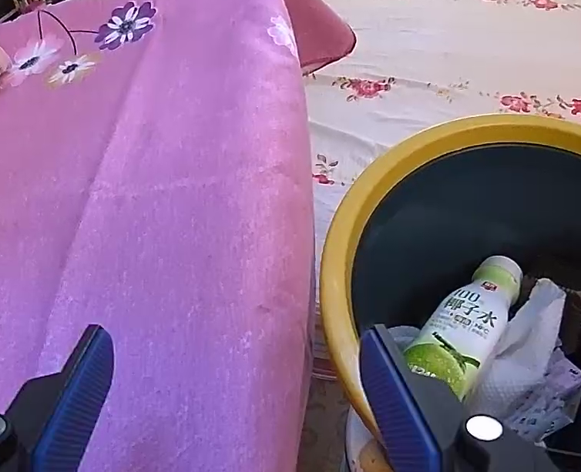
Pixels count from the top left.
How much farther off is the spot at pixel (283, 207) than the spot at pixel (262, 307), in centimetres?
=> 3.6 cm.
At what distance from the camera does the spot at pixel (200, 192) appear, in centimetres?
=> 21.0 cm.
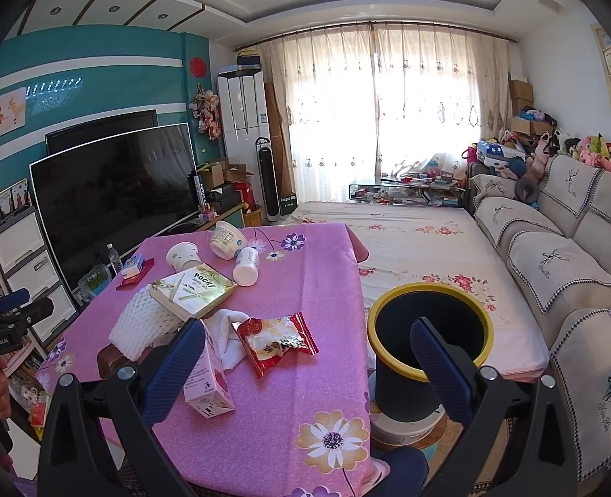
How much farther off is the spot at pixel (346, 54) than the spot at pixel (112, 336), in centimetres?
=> 191.9 cm.
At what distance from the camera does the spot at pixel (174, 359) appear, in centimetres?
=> 7.5 cm.
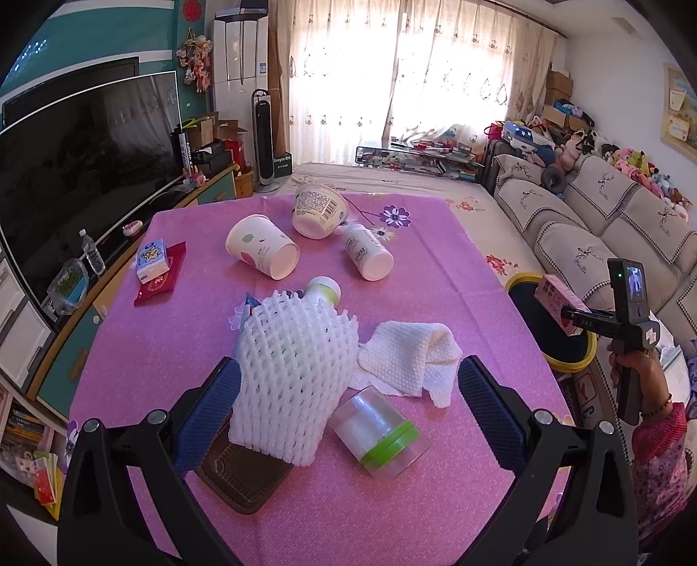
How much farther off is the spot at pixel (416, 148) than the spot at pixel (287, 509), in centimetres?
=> 222.5 cm.
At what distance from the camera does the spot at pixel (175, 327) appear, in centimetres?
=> 28.4 cm.
